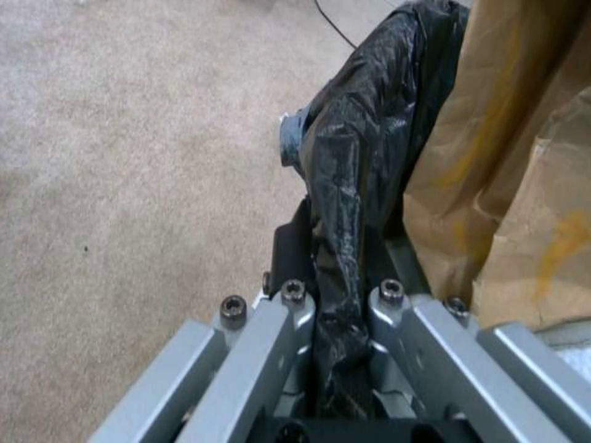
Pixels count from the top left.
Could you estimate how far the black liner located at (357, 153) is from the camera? 0.106 m.
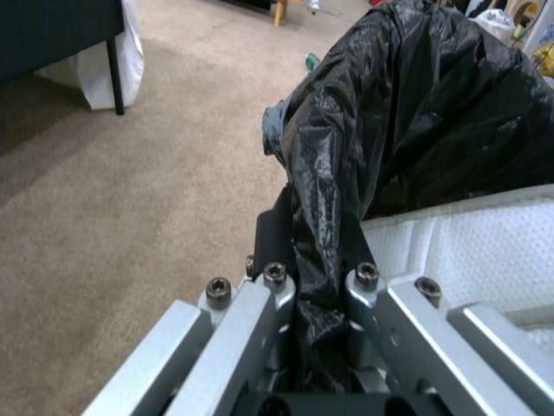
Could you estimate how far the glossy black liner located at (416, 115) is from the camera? 0.165 m.
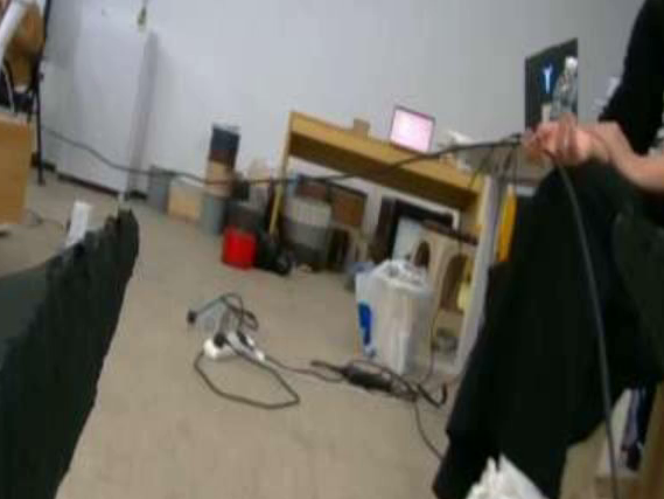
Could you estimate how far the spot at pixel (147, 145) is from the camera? 4.680 m.
